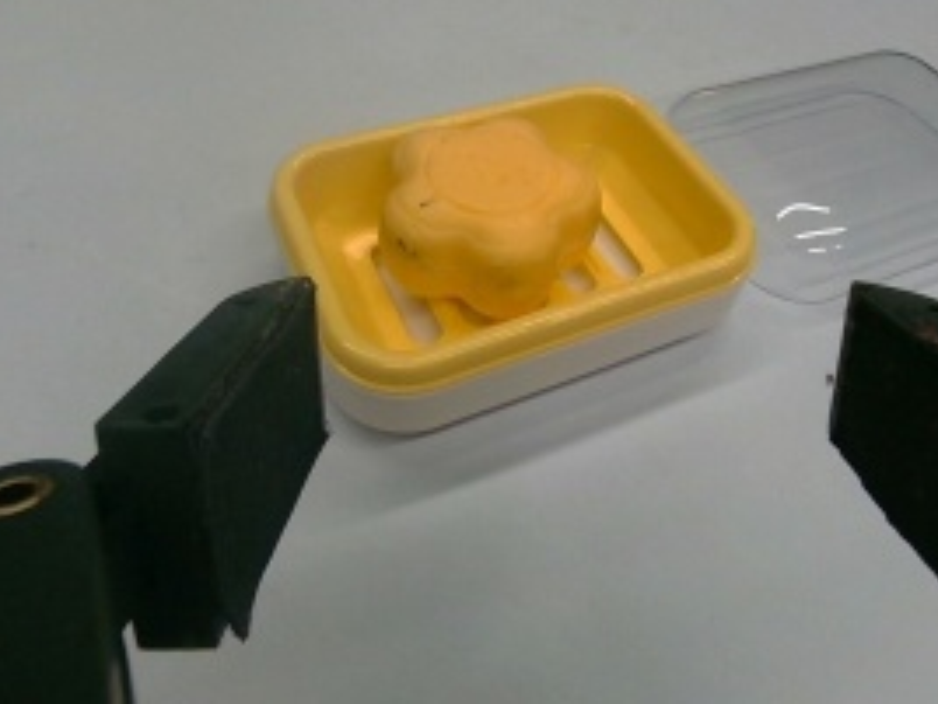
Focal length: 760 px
<question>To move the orange flower-shaped soap bar @ (491,215) onto the spot where the yellow soap dish @ (428,362) is, which way and how far in camera left/right, up/down and forward/back? Roughly is fine.</question>
<answer>Left by 1 cm, then down by 4 cm, then back by 2 cm</answer>
<question>To place the orange flower-shaped soap bar at the lid, which direction across the image would it travel, left or right?</question>
<answer>Right</answer>
<question>Would getting the yellow soap dish @ (428,362) to the lid involve moving it closer to the camera or farther from the camera?</question>
<answer>Farther</answer>
<question>Is the orange flower-shaped soap bar too wide to fit between the fingers when they open to 9.6 cm? Answer yes or no.</question>
<answer>No</answer>
